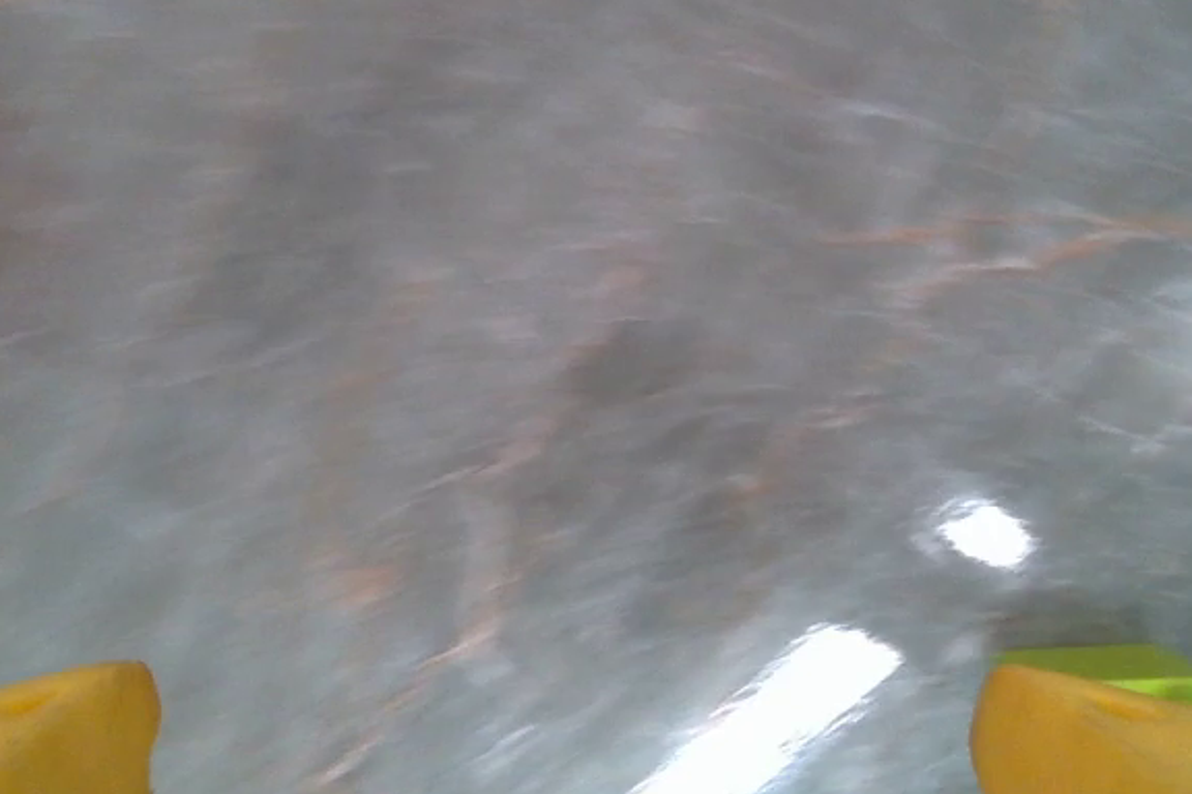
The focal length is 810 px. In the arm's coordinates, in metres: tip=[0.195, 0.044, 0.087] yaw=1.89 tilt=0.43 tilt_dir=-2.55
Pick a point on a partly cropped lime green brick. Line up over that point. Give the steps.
Partly cropped lime green brick: at (1149, 670)
Going straight down, the gripper lands at: (614, 551)
Offset right in the picture ~ 0.100 m
Offset up in the picture ~ -0.017 m
Picture right, in the arm's axes = (cos(yaw), sin(yaw)) = (cos(1.89), sin(1.89)) = (-0.314, 0.949)
Picture up, in the arm's axes = (-sin(yaw), cos(yaw)) = (-0.949, -0.314)
Move = offset right * picture right + offset up * picture up = 0.100 * (-0.314, 0.949) + (-0.017) * (-0.949, -0.314) = (-0.015, 0.100) m
New position = tip + move = (0.195, 0.044) + (-0.015, 0.100) = (0.180, 0.144) m
Length of the move = sqrt((-0.015)**2 + 0.100**2) = 0.101 m
Lined up before moving (within 0.02 m)? 0.101 >= 0.02, so no
